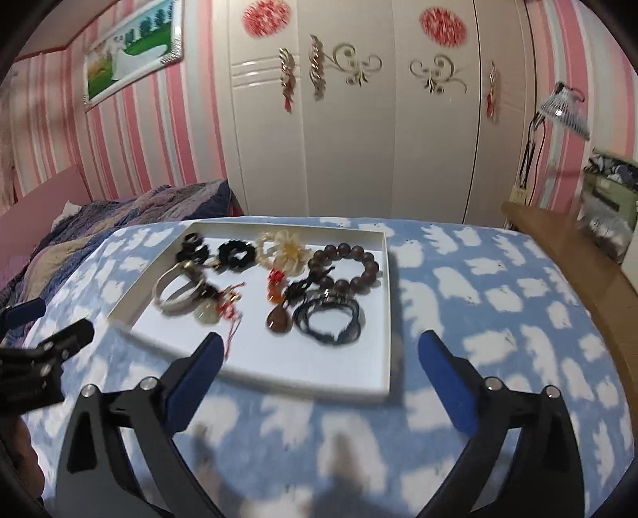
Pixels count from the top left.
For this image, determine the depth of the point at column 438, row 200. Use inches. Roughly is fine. 42
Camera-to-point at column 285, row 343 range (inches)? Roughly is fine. 10
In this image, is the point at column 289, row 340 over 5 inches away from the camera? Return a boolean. True
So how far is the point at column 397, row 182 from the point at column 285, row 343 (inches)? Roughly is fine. 40
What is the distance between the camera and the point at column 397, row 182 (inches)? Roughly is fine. 42
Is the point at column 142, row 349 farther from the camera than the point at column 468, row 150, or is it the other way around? point at column 468, row 150
